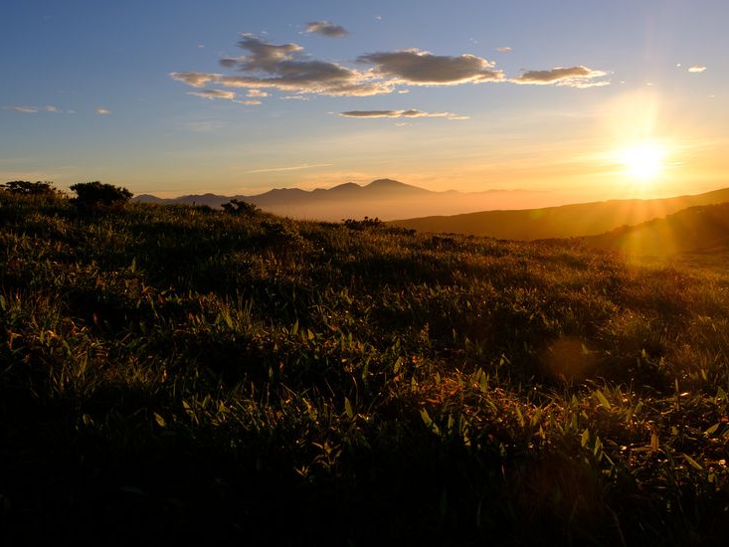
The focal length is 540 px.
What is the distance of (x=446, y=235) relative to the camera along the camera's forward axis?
15550 mm

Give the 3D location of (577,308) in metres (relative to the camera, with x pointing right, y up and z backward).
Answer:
(2.82, -0.47, -7.53)

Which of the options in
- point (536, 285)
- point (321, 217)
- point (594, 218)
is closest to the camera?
point (536, 285)

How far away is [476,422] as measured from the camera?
134 inches

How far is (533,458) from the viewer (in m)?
3.08

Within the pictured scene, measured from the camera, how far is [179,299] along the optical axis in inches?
226

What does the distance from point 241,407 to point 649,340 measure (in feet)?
15.6

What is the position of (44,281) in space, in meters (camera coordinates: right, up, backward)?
(-3.40, -0.09, -5.41)

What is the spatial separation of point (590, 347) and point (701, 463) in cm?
304

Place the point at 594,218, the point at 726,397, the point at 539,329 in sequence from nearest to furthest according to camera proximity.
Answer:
the point at 726,397
the point at 539,329
the point at 594,218

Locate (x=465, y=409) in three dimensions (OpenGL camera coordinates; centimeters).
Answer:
(66, -89, -363)

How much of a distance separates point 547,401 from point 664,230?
1297 inches

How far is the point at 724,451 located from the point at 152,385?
3.63 meters

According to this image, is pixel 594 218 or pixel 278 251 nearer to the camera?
pixel 278 251

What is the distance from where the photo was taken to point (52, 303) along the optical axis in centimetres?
502

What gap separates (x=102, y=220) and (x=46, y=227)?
1556 millimetres

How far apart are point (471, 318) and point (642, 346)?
179 cm

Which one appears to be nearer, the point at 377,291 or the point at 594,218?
the point at 377,291

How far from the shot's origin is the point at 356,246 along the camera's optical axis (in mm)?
10565

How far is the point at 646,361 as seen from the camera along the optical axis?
5572 millimetres

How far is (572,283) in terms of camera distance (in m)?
9.25

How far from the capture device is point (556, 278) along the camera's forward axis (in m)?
9.53

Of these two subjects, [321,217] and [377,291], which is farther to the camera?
[321,217]
